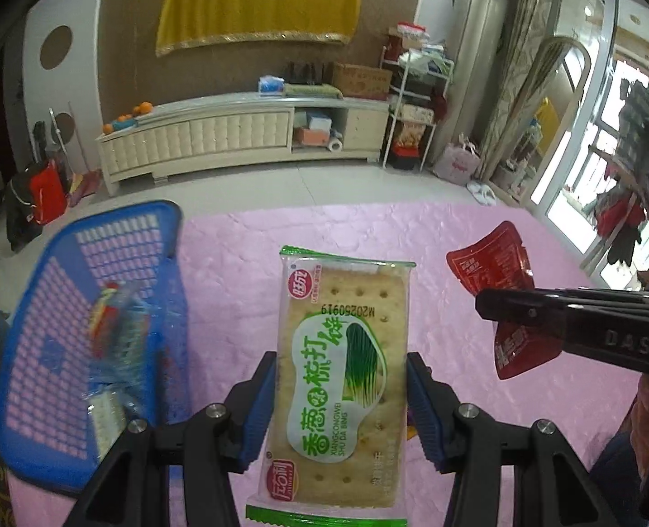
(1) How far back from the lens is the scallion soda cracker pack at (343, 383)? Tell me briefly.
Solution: Close to 4.2 inches.
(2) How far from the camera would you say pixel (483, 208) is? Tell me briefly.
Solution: Estimated at 22.8 inches.
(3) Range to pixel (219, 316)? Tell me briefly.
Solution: Estimated at 12.1 inches.
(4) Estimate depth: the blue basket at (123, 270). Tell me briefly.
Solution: Close to 10.5 inches.
